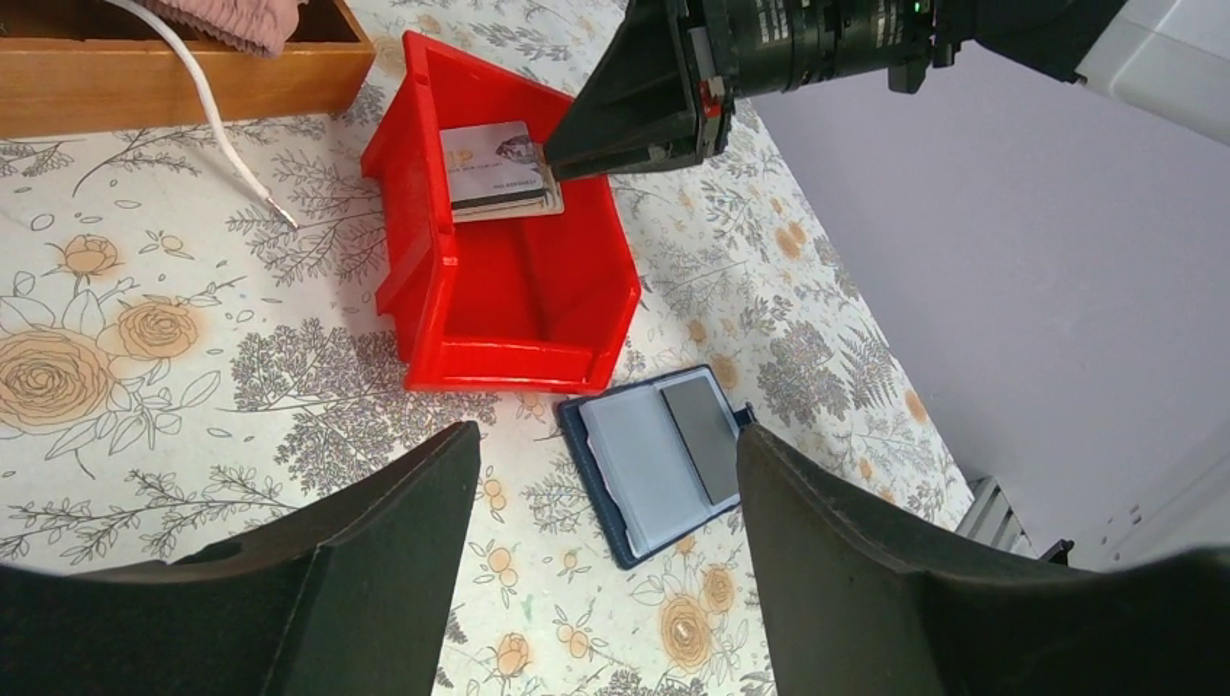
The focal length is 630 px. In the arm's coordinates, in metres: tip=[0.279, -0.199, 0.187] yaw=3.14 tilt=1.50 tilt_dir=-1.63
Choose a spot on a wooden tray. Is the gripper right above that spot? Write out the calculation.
Wooden tray: at (92, 71)
Going straight down, the gripper lands at: (360, 586)
Error right in the picture ≈ -0.163 m
Error up in the picture ≈ 0.165 m
Picture right, in the arm's axes = (cos(yaw), sin(yaw)) = (cos(3.14), sin(3.14)) = (-1.000, 0.002)
Picture up, in the arm's axes = (-sin(yaw), cos(yaw)) = (-0.002, -1.000)
Move = error right * picture right + error up * picture up = -0.163 * (-1.000, 0.002) + 0.165 * (-0.002, -1.000) = (0.163, -0.165) m
Goal = tip + move = (0.279, -0.199) + (0.163, -0.165) = (0.442, -0.364) m
Distance to move = sqrt(0.163^2 + (-0.165)^2) = 0.232 m
Lined up (within 0.02 m)? 0.232 >= 0.02, so no
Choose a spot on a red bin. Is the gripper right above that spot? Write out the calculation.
Red bin: at (509, 293)
Going straight down, the gripper lands at: (360, 586)
Error right in the picture ≈ 0.047 m
Error up in the picture ≈ 0.183 m
Picture right, in the arm's axes = (cos(yaw), sin(yaw)) = (cos(3.14), sin(3.14)) = (-1.000, 0.002)
Picture up, in the arm's axes = (-sin(yaw), cos(yaw)) = (-0.002, -1.000)
Move = error right * picture right + error up * picture up = 0.047 * (-1.000, 0.002) + 0.183 * (-0.002, -1.000) = (-0.047, -0.183) m
Goal = tip + move = (0.279, -0.199) + (-0.047, -0.183) = (0.232, -0.382) m
Distance to move = sqrt((-0.047)^2 + (-0.183)^2) = 0.189 m
Lined up (within 0.02 m)? 0.189 >= 0.02, so no
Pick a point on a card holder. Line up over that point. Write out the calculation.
Card holder: at (694, 413)
Going straight down, the gripper lands at: (360, 586)
Error right in the picture ≈ 0.196 m
Error up in the picture ≈ 0.146 m
Picture right, in the arm's axes = (cos(yaw), sin(yaw)) = (cos(3.14), sin(3.14)) = (-1.000, 0.002)
Picture up, in the arm's axes = (-sin(yaw), cos(yaw)) = (-0.002, -1.000)
Move = error right * picture right + error up * picture up = 0.196 * (-1.000, 0.002) + 0.146 * (-0.002, -1.000) = (-0.196, -0.146) m
Goal = tip + move = (0.279, -0.199) + (-0.196, -0.146) = (0.083, -0.345) m
Distance to move = sqrt((-0.196)^2 + (-0.146)^2) = 0.244 m
Lined up before the move (within 0.02 m)? 0.244 >= 0.02, so no
